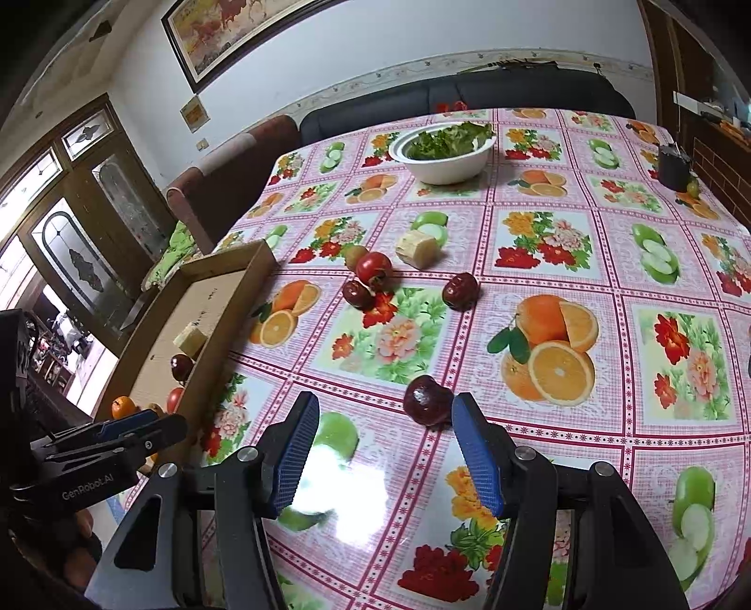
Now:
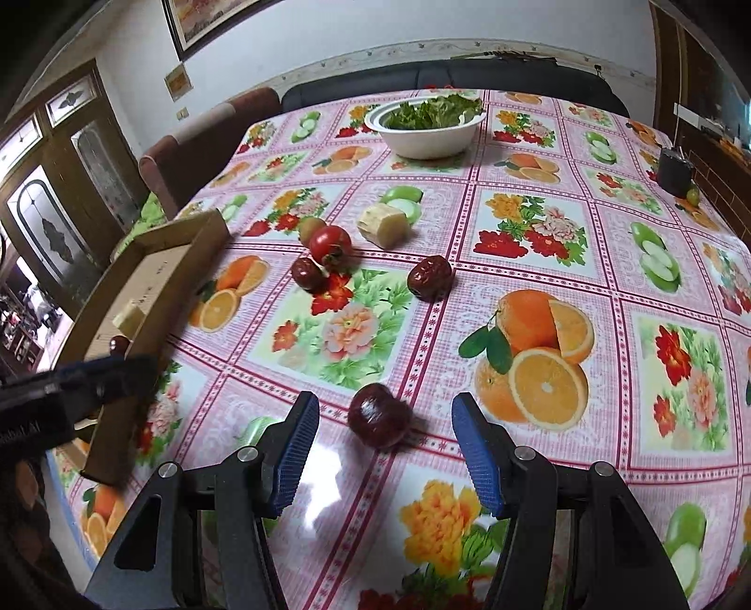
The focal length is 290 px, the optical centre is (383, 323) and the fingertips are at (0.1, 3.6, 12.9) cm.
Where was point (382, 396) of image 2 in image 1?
[430, 385]
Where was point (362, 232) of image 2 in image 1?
[399, 256]
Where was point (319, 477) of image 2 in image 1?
[380, 455]
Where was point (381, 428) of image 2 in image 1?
[431, 409]
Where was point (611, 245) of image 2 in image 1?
[613, 248]
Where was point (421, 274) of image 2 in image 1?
[453, 289]
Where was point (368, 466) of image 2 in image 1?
[420, 442]
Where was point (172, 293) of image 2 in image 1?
[230, 315]
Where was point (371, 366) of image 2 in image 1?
[417, 365]
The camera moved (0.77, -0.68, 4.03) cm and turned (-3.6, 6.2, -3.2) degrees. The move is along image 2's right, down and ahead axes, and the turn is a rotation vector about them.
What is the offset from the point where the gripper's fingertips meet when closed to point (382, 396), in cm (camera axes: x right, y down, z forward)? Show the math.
Same point in image 1: (430, 385)
Lens distortion: small
Corrected for the turn = (430, 385) rotated by (3.6, -6.2, 3.2) degrees = (395, 367)
Parallax in y = 367 - 396 = -29 px
Pixels from centre = 367 - 323 = 44 px
Depth = (focal length · move down - pixels from centre · move ahead) / parallax = (290 · (-0.68) - 44 · 4.03) / (-29) = (-197.2 - 177.32) / (-29) = -374.52 / (-29) = 12.9 cm
Right of the camera = (x - centre x) · depth / focal length = (382 - 383) · 12.9 / 290 = 0.0 cm
Down from the camera = (y - centre y) · depth / focal length = (396 - 323) · 12.9 / 290 = 3.2 cm
From the fingertips = (right, down, depth) - fingertips = (0.0, 3.2, 12.9) - (0.1, 3.6, 12.9) = (-0.1, -0.4, 0.0) cm
Between the fingers? yes
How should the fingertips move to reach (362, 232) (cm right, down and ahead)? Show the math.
Same point in image 1: (399, 256)
Lens distortion: too large to triangulate
Depth by eye ≈ 22.2 cm
Right of the camera ≈ -1.7 cm
Down from the camera ≈ -7.2 cm
From the fingertips = (right, down, depth) - fingertips = (-1.7, -7.2, 22.2) - (0.1, 3.6, 12.9) = (-1.8, -10.8, 9.3) cm
Between the fingers? no
